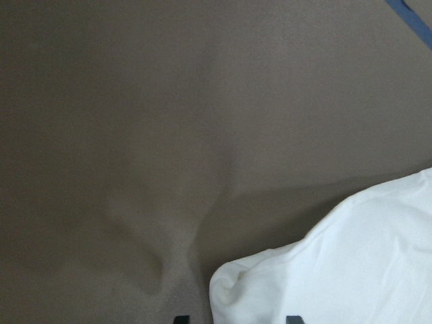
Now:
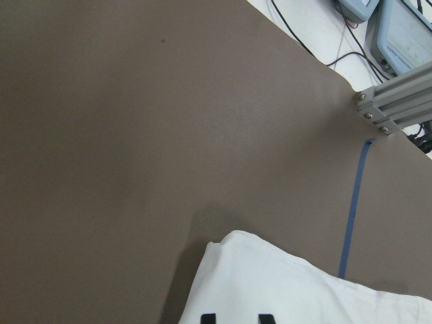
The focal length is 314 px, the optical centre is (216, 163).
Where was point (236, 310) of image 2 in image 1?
out of view
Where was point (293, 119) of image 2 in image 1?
out of view
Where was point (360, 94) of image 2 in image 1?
out of view
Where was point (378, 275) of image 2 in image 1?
out of view
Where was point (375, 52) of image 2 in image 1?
out of view
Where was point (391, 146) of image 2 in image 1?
out of view
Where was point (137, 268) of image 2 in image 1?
out of view
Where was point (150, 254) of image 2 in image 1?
out of view
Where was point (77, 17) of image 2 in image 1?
out of view
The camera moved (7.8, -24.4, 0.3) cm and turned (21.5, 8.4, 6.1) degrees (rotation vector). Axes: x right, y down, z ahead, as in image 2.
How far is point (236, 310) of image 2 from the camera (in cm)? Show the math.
Match in image 1: out of view, so can't triangulate
Depth by eye ≈ 26.8 cm
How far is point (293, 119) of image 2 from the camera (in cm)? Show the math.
Match in image 1: out of view, so can't triangulate
Depth by eye ≈ 35.4 cm
